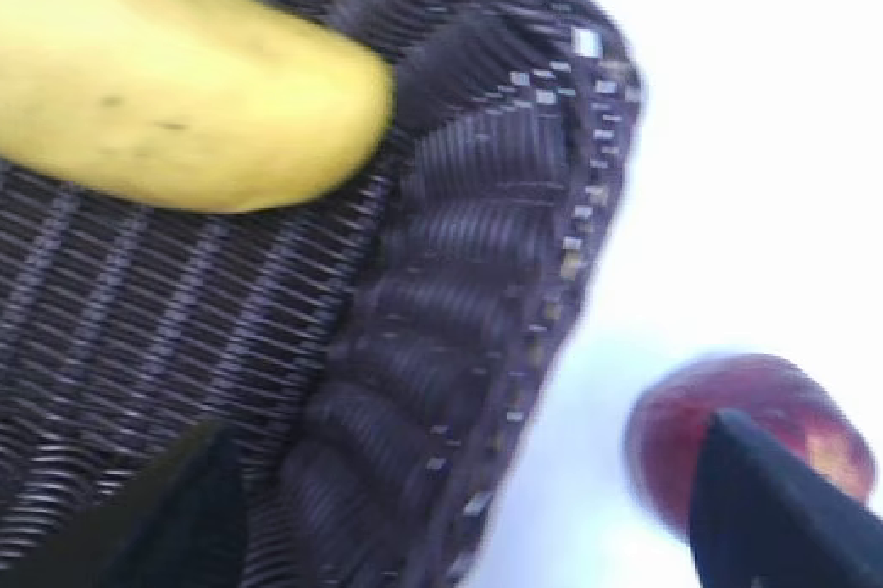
The straight-line distance between the gripper tips and the mango at column 151, row 90 is 12 cm.
